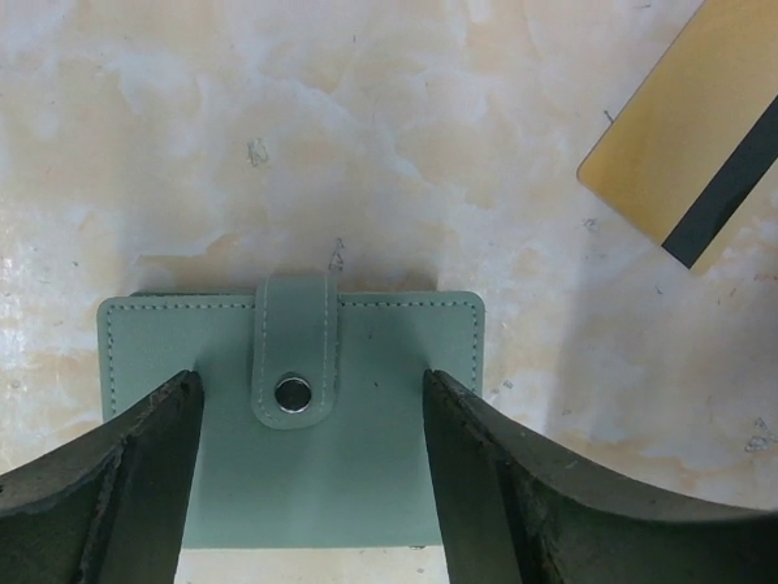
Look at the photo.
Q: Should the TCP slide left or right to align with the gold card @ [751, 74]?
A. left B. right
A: B. right
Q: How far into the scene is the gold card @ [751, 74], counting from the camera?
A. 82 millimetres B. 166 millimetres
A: B. 166 millimetres
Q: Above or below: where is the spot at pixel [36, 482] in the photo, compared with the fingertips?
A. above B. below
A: B. below
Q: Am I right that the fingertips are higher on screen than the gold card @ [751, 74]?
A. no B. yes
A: A. no
